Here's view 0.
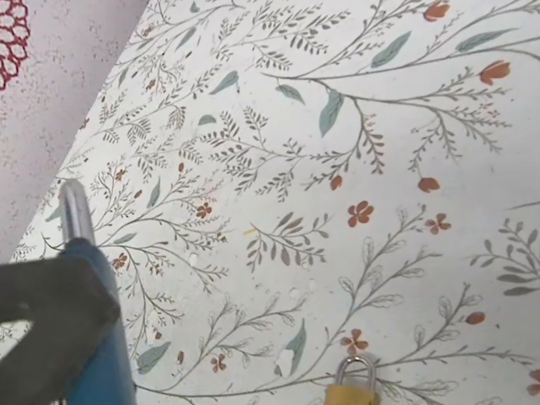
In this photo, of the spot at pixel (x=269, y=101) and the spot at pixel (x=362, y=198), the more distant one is the spot at pixel (x=269, y=101).
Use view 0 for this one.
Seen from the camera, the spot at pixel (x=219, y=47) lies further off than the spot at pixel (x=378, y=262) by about 213 mm.
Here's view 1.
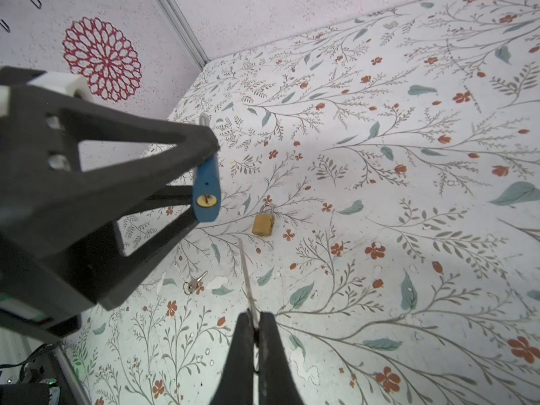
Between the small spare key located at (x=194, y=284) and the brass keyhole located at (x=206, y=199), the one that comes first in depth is the brass keyhole.
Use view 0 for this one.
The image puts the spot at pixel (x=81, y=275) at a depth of 96 mm.
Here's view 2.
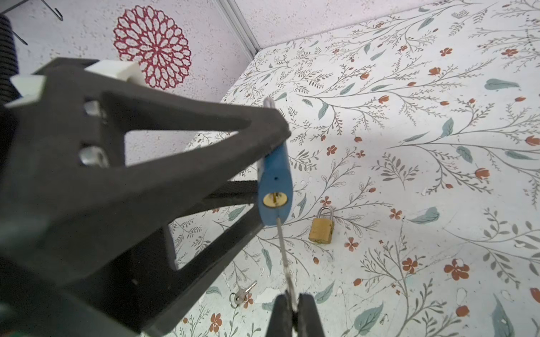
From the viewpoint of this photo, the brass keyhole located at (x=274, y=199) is 105 mm away.
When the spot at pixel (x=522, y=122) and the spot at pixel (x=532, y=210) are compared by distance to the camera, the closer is the spot at pixel (x=532, y=210).
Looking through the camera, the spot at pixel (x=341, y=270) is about 237 mm away.
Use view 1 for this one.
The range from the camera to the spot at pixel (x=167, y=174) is 92 mm.
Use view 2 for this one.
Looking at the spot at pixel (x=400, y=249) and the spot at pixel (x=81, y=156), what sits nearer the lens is the spot at pixel (x=81, y=156).
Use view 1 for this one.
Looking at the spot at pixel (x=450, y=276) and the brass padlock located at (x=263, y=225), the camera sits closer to the spot at pixel (x=450, y=276).
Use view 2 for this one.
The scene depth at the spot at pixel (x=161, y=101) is 93 mm.
